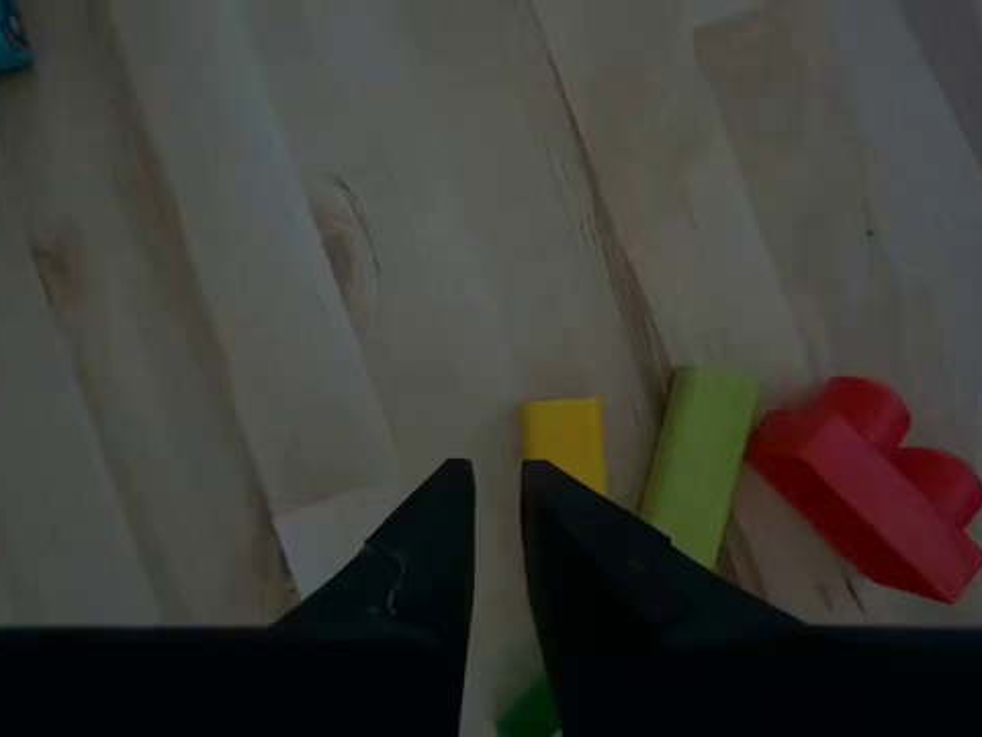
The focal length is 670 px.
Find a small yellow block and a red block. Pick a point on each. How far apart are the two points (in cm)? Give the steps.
Small yellow block: at (561, 420), depth: about 20.3 cm
Red block: at (888, 498), depth: about 18.7 cm
Gap in the image plane: about 9.3 cm
Depth gap = 20.3 - 18.7 = 1.6 cm
Distance = sqrt(gap in the image plane^2 + depth gap^2) = sqrt(9.3^2 + 1.6^2) = 9.4 cm
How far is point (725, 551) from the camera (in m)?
0.219
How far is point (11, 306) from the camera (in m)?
0.218
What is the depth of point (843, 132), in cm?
21.9
